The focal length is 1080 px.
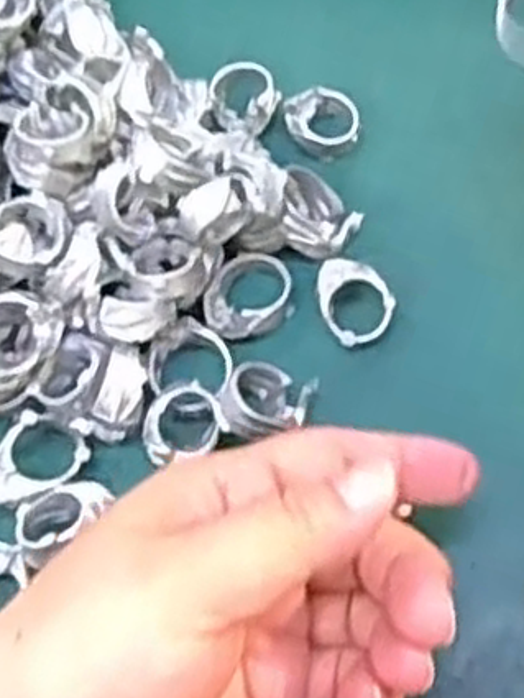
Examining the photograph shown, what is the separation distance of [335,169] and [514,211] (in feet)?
0.214

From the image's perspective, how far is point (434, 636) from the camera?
264 millimetres

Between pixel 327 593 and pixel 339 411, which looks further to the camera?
pixel 339 411

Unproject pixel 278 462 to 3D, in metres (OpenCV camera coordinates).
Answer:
(0.005, 0.028, 0.284)

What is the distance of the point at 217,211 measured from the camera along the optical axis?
336mm

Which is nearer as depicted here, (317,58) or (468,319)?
(468,319)

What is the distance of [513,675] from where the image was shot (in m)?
0.313

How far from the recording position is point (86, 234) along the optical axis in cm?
35.0

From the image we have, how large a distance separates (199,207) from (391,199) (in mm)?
76

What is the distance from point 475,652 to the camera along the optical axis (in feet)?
1.044

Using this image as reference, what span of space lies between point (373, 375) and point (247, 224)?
64 millimetres

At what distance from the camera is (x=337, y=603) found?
294 mm

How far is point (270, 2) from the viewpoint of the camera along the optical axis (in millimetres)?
414

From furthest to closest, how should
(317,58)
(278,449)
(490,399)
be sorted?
(317,58) > (490,399) > (278,449)

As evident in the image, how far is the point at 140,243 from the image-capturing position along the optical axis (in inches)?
13.83

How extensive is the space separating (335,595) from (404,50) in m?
0.207

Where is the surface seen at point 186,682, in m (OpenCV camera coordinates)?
(-0.015, 0.069, 0.244)

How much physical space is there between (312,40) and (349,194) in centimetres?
7.1

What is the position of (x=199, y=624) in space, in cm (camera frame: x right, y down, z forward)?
(-1.2, 5.7, 24.1)

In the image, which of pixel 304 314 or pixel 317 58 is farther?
pixel 317 58

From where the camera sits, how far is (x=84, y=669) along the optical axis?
238 mm

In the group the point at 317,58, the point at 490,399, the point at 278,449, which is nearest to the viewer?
the point at 278,449
